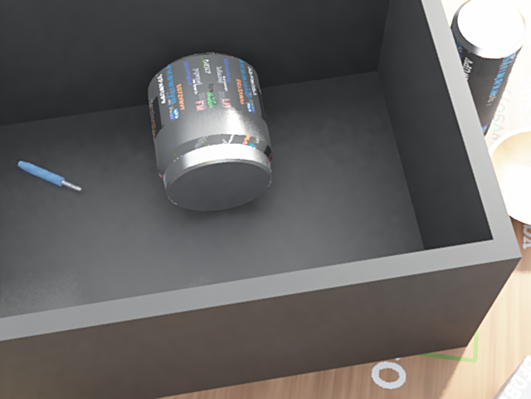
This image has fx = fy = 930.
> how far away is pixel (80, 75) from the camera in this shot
approximately 728mm
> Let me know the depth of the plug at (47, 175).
approximately 743mm
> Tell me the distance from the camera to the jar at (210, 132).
approximately 666mm
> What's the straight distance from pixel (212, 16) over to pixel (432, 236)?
approximately 229mm
